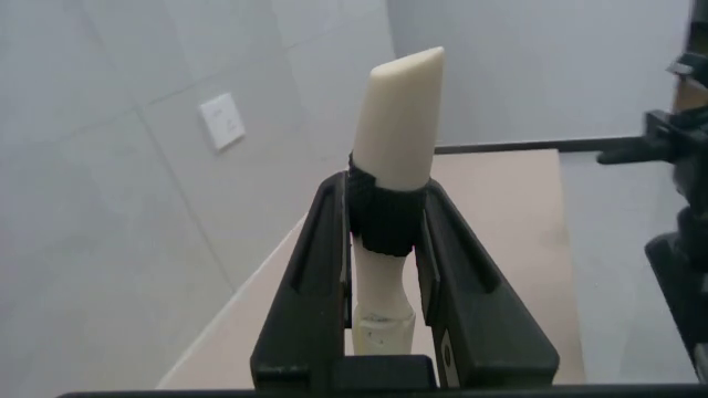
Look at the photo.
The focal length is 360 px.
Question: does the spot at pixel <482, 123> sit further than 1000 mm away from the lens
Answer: yes

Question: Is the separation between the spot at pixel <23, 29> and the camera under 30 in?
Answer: yes

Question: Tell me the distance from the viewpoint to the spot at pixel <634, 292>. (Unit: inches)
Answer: 55.3 in

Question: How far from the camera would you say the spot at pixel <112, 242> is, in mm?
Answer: 493 mm

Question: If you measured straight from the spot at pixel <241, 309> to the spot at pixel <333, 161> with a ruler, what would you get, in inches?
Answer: 20.2 in

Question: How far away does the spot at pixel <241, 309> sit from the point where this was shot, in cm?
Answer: 69.9 cm

